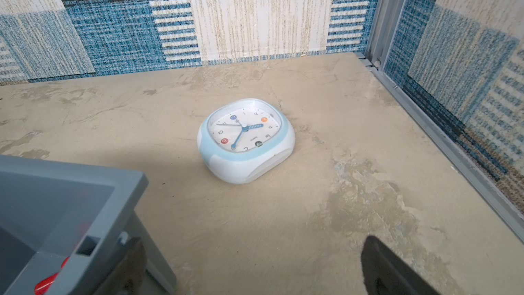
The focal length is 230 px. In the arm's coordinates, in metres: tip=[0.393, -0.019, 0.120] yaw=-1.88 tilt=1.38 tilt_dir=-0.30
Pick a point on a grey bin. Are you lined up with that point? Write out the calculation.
Grey bin: pixel (19, 214)
Where the gripper would land if it went straight down: below the image
Offset right in the image ≈ -0.164 m
Offset up in the image ≈ 0.042 m
Image right, in the arm's axes = (cos(yaw), sin(yaw)) = (cos(-1.88), sin(-1.88)) = (-0.304, -0.953)
Image up, in the arm's axes = (-sin(yaw), cos(yaw)) = (0.953, -0.304)
Move = offset right × image right + offset up × image up = -0.164 × (-0.304, -0.953) + 0.042 × (0.953, -0.304) = (0.090, 0.144) m
New position = tip + move = (0.393, -0.019) + (0.090, 0.144) = (0.483, 0.125) m
Length of the move = √(0.090² + 0.144²) = 0.170 m
Lined up (within 0.02 m)? 0.170 ≥ 0.02, so no
